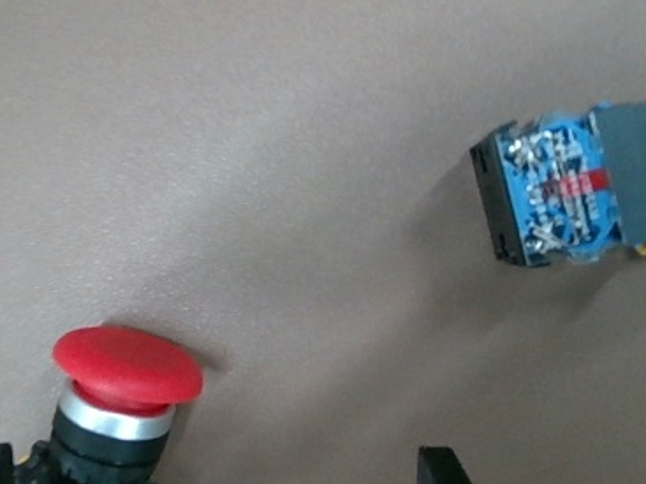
- How long does the red button measure from end to end in inches?
- I make the red button about 1.4 inches.
- I'm curious how wide the red button is. (in inches)
- That'd be about 0.9 inches.
- How far back from the lens is the red button in inches?
- It's about 6.6 inches away.
